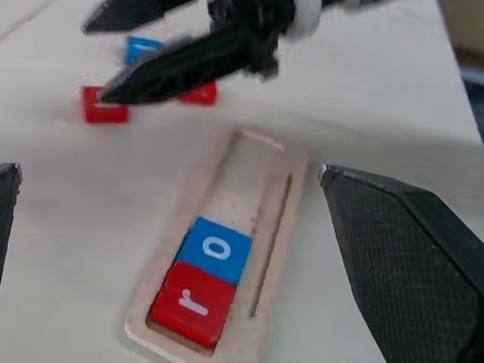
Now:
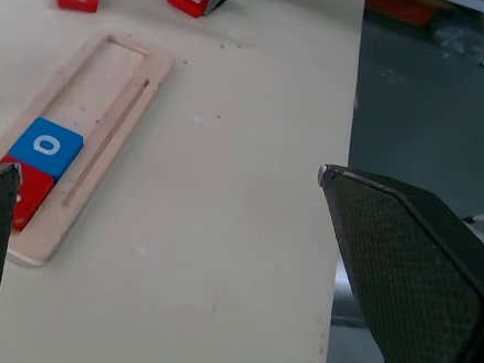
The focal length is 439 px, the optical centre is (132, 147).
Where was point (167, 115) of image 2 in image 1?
[319, 211]
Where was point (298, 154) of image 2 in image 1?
hidden
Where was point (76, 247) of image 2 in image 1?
out of view
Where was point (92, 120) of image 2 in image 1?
[247, 217]
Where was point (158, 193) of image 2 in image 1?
[339, 299]
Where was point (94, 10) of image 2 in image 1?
[212, 103]
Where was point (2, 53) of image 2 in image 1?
[137, 149]
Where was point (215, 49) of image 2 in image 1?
[340, 139]
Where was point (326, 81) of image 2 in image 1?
[460, 169]
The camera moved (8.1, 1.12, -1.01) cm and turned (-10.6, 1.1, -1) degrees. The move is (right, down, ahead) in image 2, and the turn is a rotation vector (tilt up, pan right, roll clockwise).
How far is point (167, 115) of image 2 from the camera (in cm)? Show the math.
In image 1: (319, 211)
Lens distortion: small
Corrected for the turn = (319, 211) rotated by (10.6, -1.1, 1) degrees = (307, 132)
Parallax in x = 307 - 167 = 140 px
Pixels from centre = 307 - 132 = 175 px
Depth = (focal length * move right - pixels from centre * move ahead) / parallax = (439 * 8.1 - 175 * (-1.01)) / 140 = (3555.9 - (-176.75)) / 140 = 3732.65 / 140 = 26.7 cm
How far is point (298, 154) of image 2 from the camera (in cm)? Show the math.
In image 1: hidden, so can't triangulate
Depth by eye ≈ 26.0 cm
